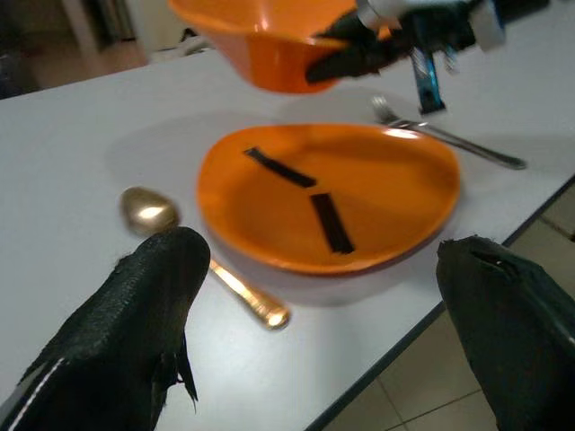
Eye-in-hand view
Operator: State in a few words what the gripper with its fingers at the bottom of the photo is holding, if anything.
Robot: Nothing, it is empty.
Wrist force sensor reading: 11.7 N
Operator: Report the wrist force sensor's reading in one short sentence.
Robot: The wrist force sensor reads 11.7 N.
Operator: i need the depth for the silver fork at [449, 136]
Measure in centimeters. Just the number.
Robot: 38.3
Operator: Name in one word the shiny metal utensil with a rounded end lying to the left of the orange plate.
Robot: Spoon
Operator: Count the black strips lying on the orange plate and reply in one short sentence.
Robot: There are two black strips on the orange plate.
